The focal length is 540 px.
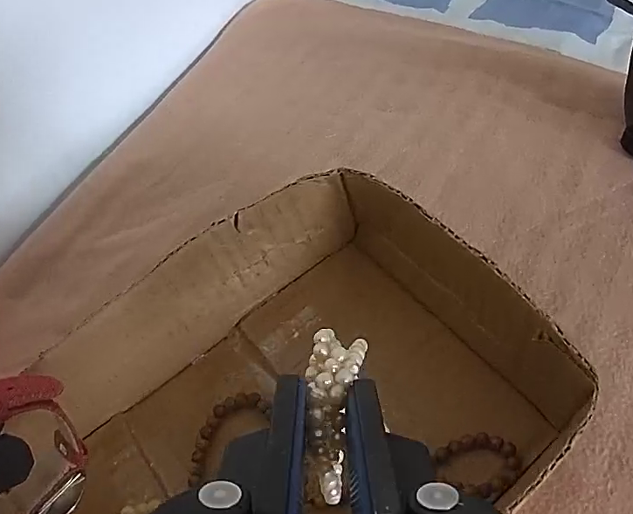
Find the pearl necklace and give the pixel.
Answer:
[334, 369]

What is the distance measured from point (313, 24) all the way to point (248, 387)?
32.1cm

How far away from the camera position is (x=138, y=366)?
260 mm

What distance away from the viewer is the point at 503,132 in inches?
13.17

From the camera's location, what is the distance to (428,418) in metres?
0.235

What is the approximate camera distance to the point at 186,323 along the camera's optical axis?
26.6 cm

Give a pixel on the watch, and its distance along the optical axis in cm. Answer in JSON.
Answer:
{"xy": [11, 413], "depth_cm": 15.0}

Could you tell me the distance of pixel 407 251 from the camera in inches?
10.29

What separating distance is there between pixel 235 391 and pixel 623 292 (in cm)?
21.1

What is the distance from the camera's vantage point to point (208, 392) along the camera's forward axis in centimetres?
26.7

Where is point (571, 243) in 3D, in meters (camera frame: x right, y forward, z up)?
(0.143, 0.278, 0.007)

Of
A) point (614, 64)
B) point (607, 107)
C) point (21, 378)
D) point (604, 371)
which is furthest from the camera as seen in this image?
point (614, 64)

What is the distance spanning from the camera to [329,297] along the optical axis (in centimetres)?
28.2

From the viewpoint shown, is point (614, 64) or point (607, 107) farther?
point (614, 64)

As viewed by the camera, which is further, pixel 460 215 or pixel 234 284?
pixel 460 215

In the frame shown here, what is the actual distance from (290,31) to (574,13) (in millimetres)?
263

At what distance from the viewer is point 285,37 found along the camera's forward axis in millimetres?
436

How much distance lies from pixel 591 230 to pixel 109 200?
1.066 ft

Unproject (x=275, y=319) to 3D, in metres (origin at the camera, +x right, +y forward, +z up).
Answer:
(-0.021, 0.280, -0.033)
